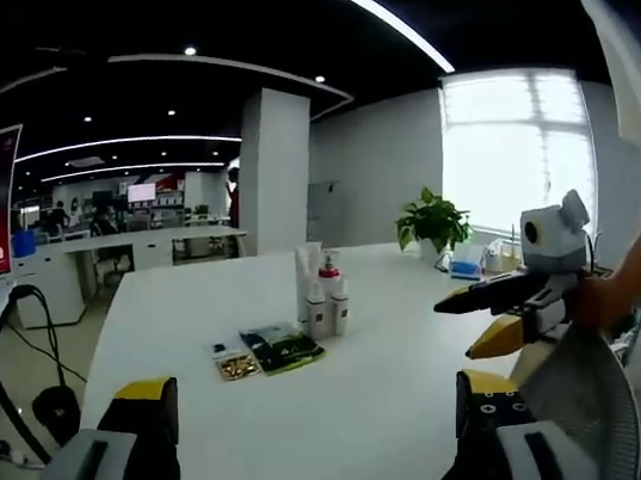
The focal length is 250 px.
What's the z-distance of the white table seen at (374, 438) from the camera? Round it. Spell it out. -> twenty-two centimetres
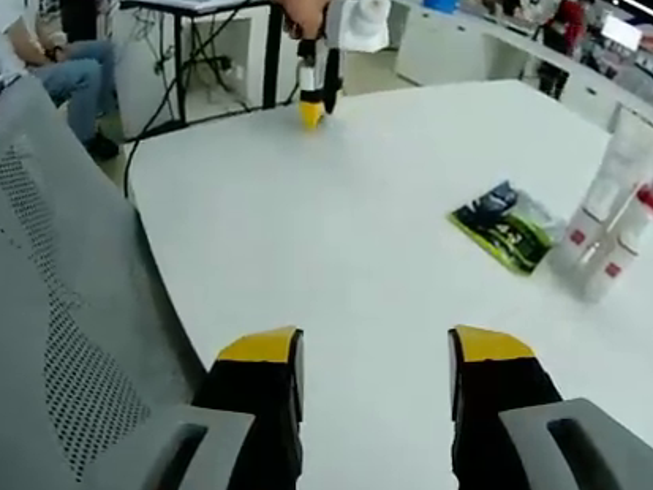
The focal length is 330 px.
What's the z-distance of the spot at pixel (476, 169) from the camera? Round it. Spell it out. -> forty-seven centimetres
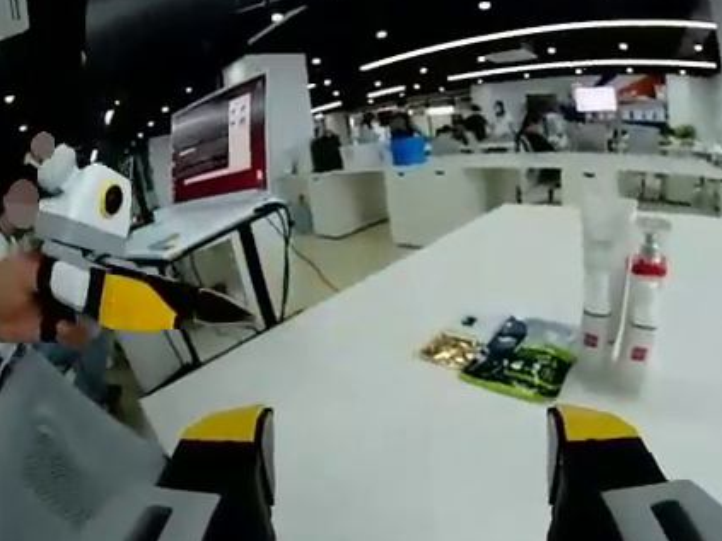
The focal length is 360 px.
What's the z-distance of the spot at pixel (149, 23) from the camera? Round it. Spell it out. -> two hundred fifty-two centimetres
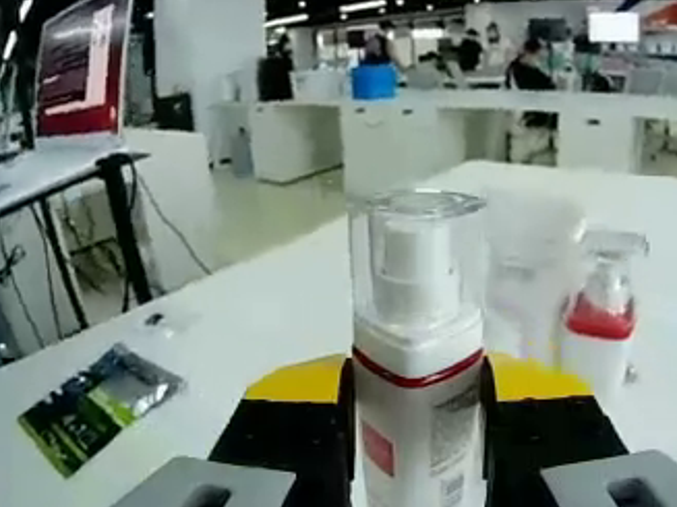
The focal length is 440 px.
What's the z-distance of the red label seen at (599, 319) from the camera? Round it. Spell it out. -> nineteen centimetres
